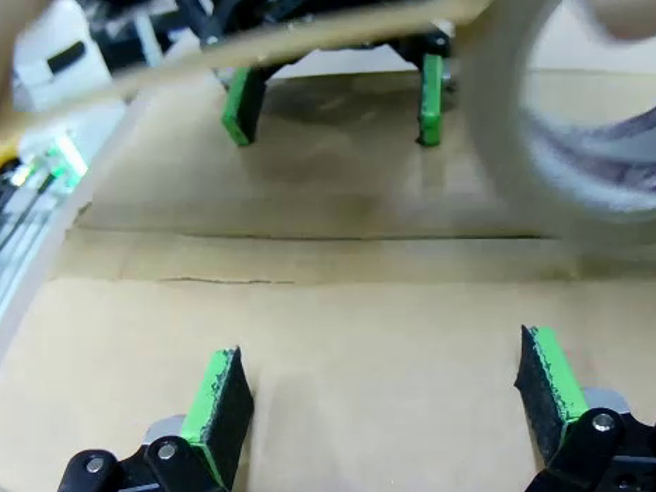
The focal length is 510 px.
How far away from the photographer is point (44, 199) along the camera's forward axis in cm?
63.0

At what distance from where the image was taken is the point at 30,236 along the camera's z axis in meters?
0.603

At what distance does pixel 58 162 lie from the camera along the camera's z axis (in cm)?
60.7

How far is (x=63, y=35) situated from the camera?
0.518 m
